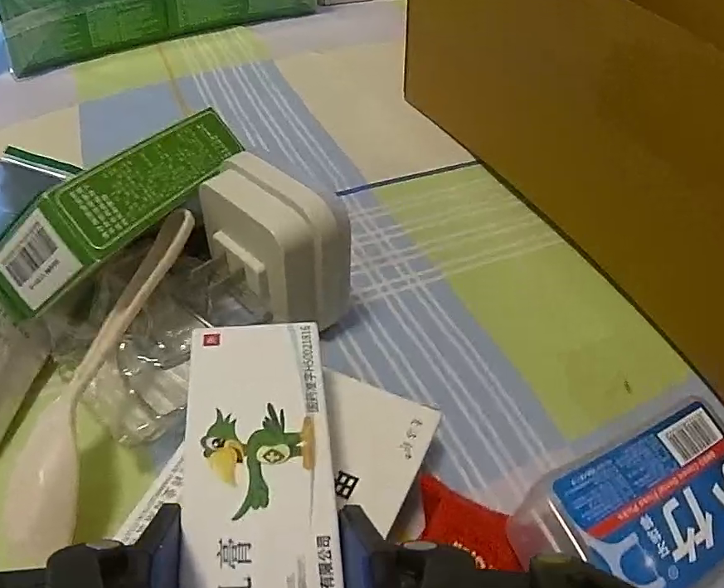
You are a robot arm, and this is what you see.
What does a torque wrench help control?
How tightly a bolt is turned
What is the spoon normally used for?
Scooping or eating food
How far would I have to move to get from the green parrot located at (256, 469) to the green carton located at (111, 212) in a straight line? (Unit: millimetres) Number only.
112
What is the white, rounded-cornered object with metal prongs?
It is a power adapter that plugs into a wall socket.
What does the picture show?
A gripper is at a white box with a cartoon bird on it, among a spoon, a plug adapter, boxes and other small items on a checked cloth.
